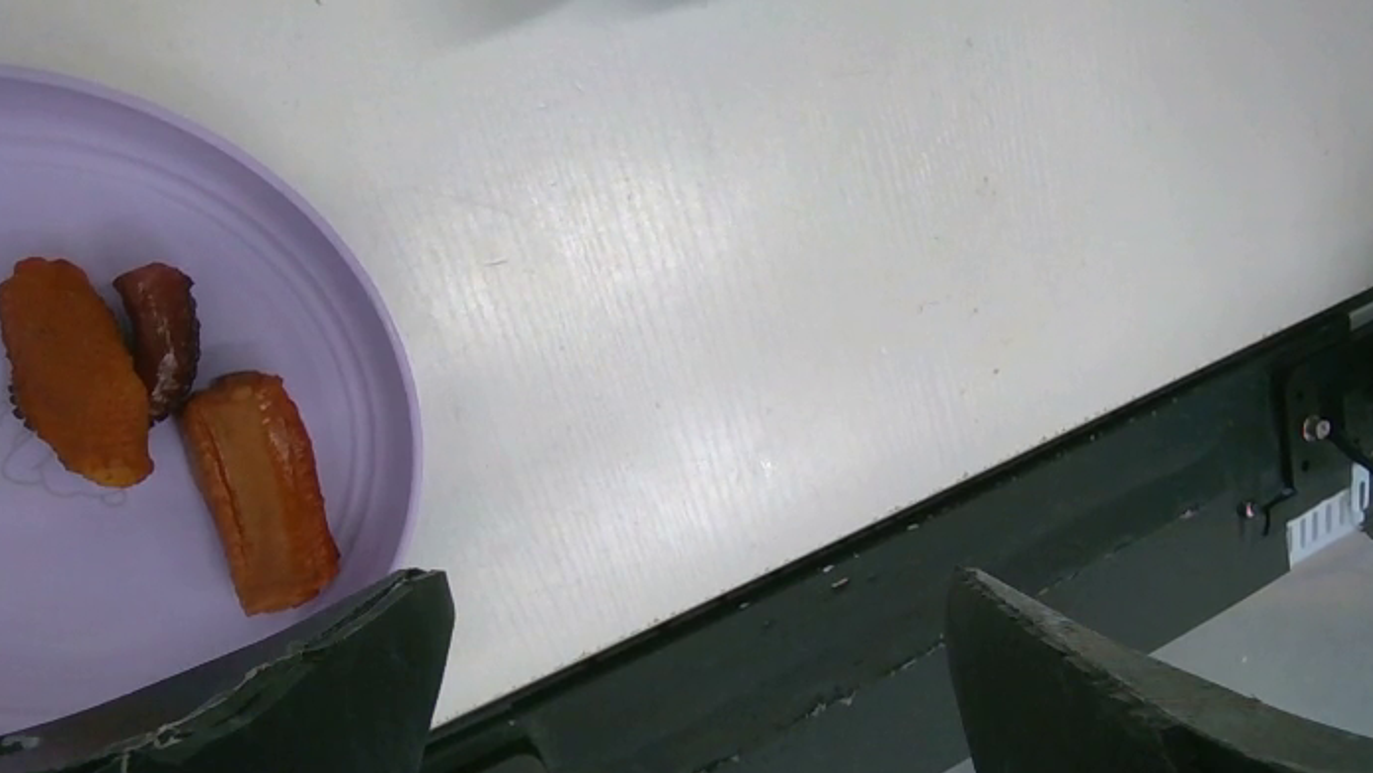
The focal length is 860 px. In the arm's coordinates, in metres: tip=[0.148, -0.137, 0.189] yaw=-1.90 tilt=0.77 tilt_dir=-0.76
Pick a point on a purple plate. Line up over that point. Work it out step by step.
Purple plate: at (40, 584)
Spot straight below the gripper: (519, 449)
Gap right in the picture ≈ -0.146 m
Gap up in the picture ≈ -0.033 m
Picture right, in the arm's axes = (cos(yaw), sin(yaw)) = (cos(-1.90), sin(-1.90)) = (-0.323, -0.946)
Picture up, in the arm's axes = (-sin(yaw), cos(yaw)) = (0.946, -0.323)
Move = gap right × picture right + gap up × picture up = -0.146 × (-0.323, -0.946) + (-0.033) × (0.946, -0.323) = (0.016, 0.149) m
Target = tip + move = (0.148, -0.137) + (0.016, 0.149) = (0.164, 0.012) m
Length of the move = √(0.016² + 0.149²) = 0.150 m
Already lined up (within 0.02 m)? 0.150 ≥ 0.02, so no
